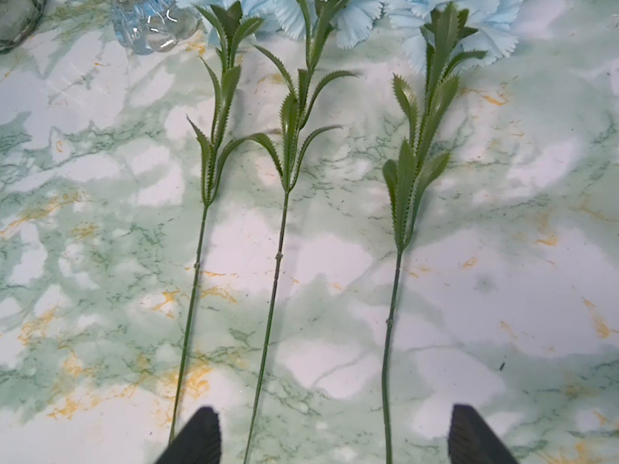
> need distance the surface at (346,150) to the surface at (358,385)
distance from the surface at (346,150) to the surface at (358,385) is roughly 12.4 centimetres
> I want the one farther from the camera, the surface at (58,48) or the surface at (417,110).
Between the surface at (58,48) and the surface at (417,110), the one lying at greater depth is the surface at (58,48).
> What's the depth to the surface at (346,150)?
Relative to the camera, the surface at (346,150) sits at a depth of 24.7 centimetres.
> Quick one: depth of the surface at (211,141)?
The surface at (211,141) sits 26.3 centimetres from the camera.
